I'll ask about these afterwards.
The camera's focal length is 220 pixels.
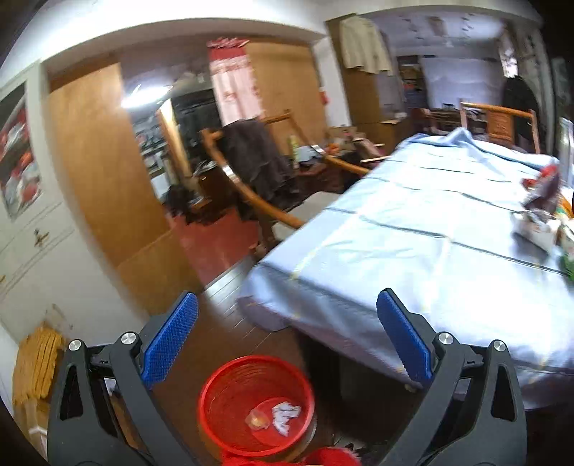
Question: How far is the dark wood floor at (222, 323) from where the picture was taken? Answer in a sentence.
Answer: That's 1.20 metres.

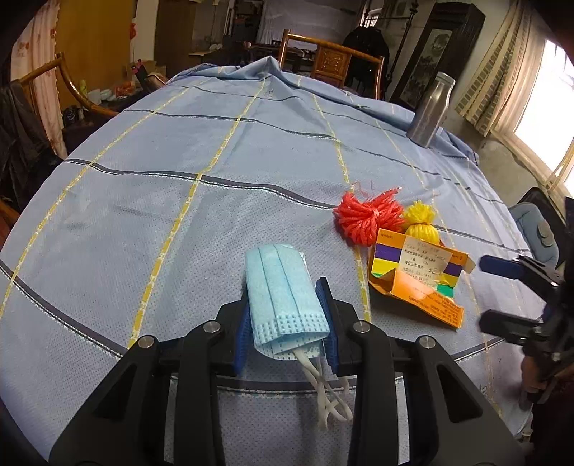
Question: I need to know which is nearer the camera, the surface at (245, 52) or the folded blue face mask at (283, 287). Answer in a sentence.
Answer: The closer one is the folded blue face mask at (283, 287).

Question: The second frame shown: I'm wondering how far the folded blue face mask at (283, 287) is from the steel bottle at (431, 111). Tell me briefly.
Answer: Estimated: 0.55 metres.

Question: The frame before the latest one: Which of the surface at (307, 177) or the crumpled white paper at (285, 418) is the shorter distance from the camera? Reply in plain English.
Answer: The crumpled white paper at (285, 418), by the look of it.

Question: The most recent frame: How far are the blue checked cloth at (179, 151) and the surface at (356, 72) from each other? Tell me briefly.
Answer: roughly 2.46 metres

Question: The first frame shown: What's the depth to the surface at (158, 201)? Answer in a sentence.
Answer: The depth is 1.31 metres.

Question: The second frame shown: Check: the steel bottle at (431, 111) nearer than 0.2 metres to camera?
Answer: Nope

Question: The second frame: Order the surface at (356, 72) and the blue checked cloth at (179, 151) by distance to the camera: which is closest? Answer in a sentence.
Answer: It's the blue checked cloth at (179, 151).

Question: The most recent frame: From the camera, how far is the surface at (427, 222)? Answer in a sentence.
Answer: The camera is 0.19 metres from the surface at (427, 222).

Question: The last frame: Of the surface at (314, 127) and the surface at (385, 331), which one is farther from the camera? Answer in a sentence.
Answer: The surface at (314, 127), it's more distant.

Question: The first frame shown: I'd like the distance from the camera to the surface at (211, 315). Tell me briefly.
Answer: 1.28 metres.

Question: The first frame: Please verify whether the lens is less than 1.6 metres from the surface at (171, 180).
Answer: Nope

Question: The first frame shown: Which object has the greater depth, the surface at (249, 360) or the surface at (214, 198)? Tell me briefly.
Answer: The surface at (214, 198), by depth.

